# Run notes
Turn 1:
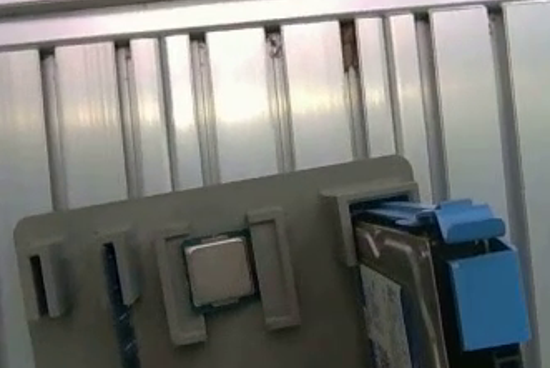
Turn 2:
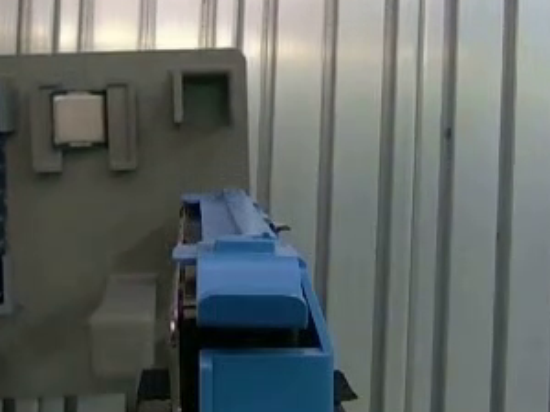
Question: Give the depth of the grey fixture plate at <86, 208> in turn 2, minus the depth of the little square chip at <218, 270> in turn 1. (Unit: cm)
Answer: 13.5

